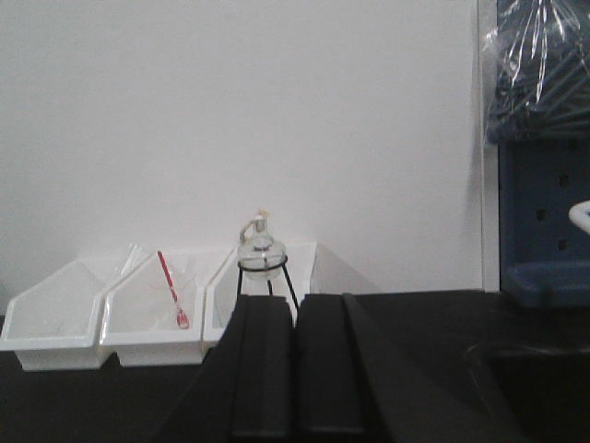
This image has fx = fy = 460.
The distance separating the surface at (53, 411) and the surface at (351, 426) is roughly 672 millimetres.
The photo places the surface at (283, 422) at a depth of 73 millimetres.
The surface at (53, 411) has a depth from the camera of 612 millimetres.
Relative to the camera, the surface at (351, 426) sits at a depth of 74 millimetres.
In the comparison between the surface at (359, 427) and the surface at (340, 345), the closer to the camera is the surface at (359, 427).
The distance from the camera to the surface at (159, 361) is 686 millimetres.
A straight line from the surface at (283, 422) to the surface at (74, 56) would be 873 millimetres long.
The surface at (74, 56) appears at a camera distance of 801 millimetres.
